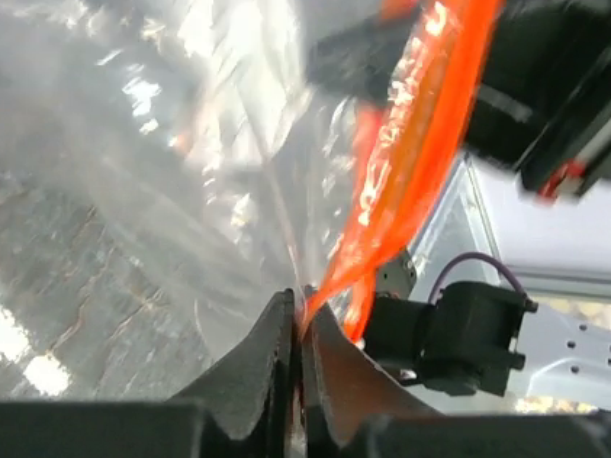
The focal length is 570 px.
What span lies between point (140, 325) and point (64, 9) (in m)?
0.180

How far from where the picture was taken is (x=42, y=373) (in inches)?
11.51

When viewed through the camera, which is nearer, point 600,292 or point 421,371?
point 421,371

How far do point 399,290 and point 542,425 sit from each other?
0.551 meters

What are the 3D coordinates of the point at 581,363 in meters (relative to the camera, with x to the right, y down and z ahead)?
(0.200, 0.098, 0.411)

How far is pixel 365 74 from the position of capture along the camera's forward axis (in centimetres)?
19.4

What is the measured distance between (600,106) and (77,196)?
0.251 m

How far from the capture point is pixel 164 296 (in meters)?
0.353

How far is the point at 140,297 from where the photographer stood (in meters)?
0.339

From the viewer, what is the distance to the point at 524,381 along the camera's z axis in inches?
16.67

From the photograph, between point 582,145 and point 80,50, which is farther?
point 80,50

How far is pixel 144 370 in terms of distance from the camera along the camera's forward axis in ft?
1.126

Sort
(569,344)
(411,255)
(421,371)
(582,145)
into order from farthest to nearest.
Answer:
(411,255) → (421,371) → (569,344) → (582,145)

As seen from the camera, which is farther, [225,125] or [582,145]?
[225,125]

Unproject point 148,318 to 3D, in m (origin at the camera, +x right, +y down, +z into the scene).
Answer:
(-0.095, 0.054, 0.345)

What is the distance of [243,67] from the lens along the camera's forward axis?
0.394 m

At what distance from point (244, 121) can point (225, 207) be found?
0.062m

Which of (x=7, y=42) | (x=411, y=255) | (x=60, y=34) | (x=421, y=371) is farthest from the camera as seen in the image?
(x=411, y=255)

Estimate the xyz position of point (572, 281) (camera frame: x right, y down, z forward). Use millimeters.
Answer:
(376, 75, 798)

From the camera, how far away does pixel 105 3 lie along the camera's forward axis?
1.020 feet

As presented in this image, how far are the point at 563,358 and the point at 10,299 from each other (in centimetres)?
36.6

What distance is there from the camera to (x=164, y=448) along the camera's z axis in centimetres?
3.7

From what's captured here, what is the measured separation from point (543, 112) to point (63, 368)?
0.263 meters
